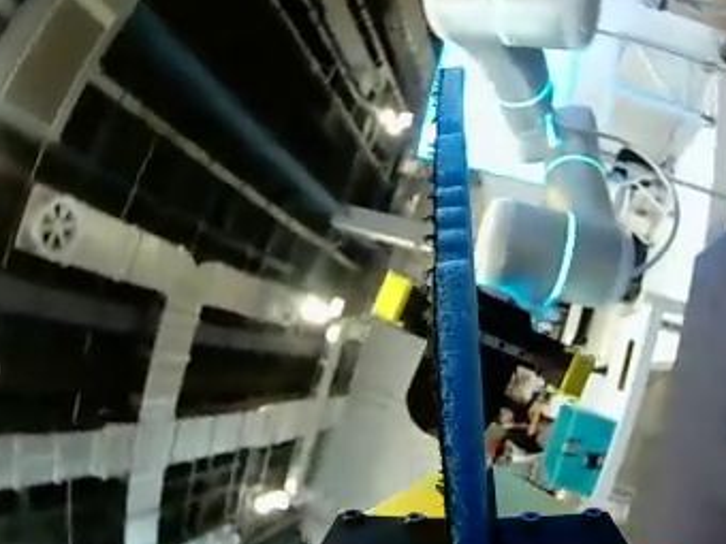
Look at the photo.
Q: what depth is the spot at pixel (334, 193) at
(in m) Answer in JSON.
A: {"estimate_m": 7.09}
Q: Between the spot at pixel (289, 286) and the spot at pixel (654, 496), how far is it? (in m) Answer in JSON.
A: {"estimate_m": 6.58}
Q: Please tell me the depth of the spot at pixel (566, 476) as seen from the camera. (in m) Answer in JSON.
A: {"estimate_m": 1.30}
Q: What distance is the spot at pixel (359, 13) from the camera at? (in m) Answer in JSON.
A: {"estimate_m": 5.66}
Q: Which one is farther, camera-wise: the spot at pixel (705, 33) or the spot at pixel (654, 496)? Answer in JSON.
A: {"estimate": "spot at pixel (705, 33)"}
